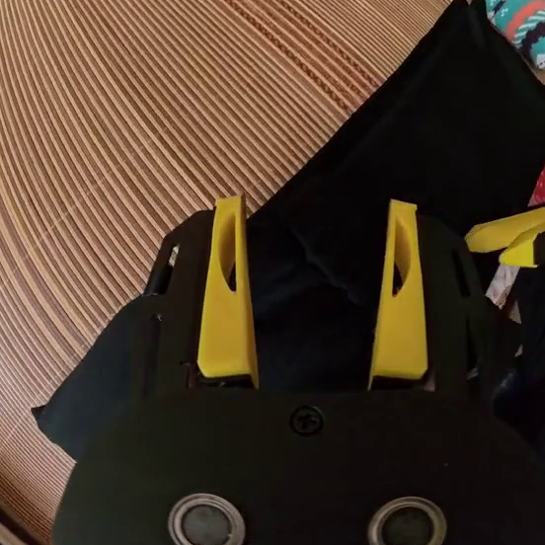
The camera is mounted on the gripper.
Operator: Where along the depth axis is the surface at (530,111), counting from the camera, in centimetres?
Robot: ~28.1 centimetres.
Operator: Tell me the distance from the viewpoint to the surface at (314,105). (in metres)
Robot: ~0.253 metres.
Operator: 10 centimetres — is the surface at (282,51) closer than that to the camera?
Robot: No.
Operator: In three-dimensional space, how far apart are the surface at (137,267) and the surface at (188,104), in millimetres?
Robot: ~160 millimetres.
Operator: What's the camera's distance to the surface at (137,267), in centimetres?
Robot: ~23.1 centimetres.
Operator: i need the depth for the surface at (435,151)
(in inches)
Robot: ~10.2 inches.
